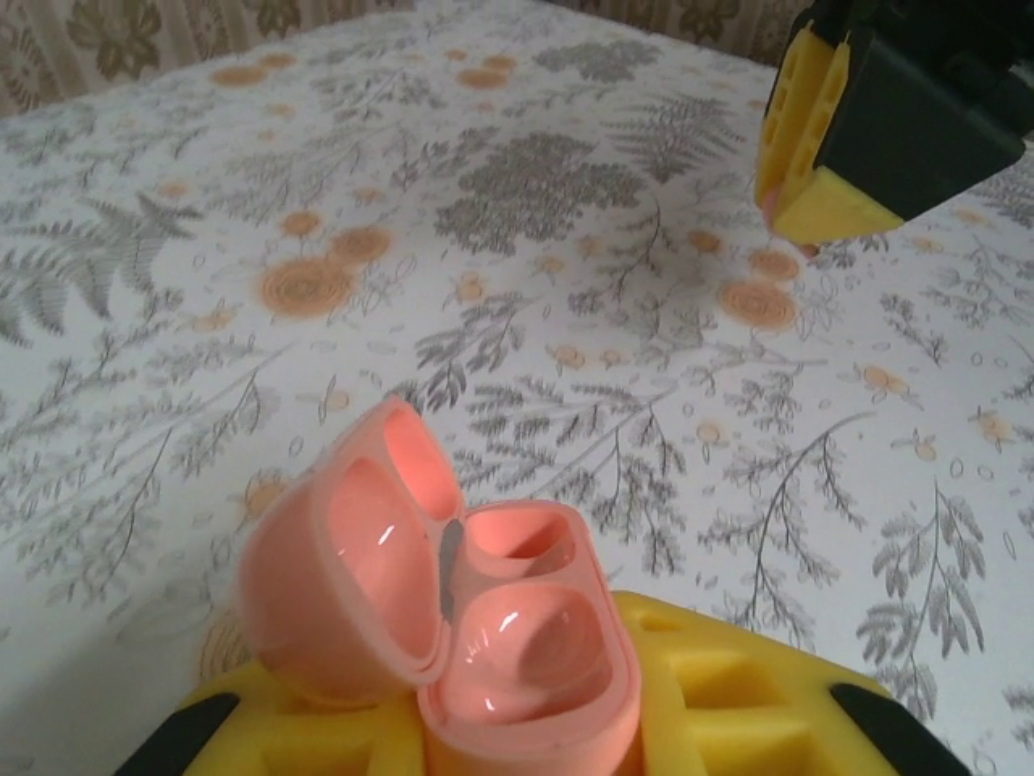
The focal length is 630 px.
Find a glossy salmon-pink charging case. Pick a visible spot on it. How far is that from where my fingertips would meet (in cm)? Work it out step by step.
Where the fingertips would meet: pixel (534, 619), depth ≈ 9.4 cm
Glossy salmon-pink charging case: pixel (522, 674), depth ≈ 7.0 cm
Ahead = object depth − fingertip depth = 7.0 − 9.4 = -2.4 cm
Right of the fingertips ≈ -0.2 cm
Down from the fingertips ≈ -0.2 cm
Distance = √(ahead² + right² + down²) = √((-2.4)² + (-0.2)² + (-0.2)²) = 2.4 cm
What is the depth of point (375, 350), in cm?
27.2
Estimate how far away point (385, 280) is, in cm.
30.6
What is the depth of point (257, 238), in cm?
32.3
